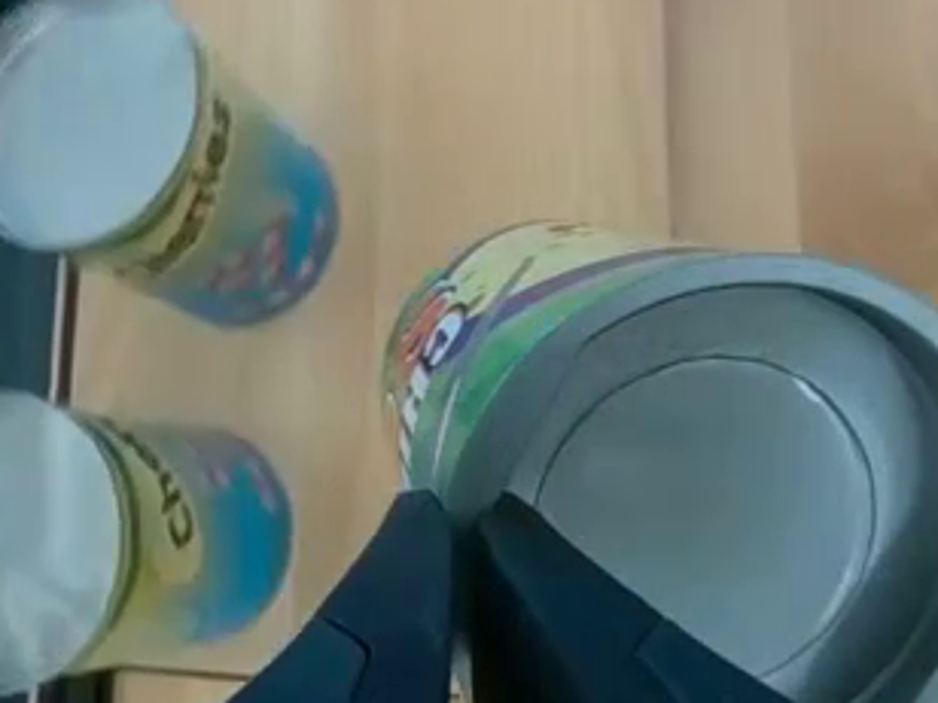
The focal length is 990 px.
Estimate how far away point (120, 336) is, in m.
0.34
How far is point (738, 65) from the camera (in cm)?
32.9
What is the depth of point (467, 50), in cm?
31.5
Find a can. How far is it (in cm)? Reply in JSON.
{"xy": [138, 168], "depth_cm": 23.0}
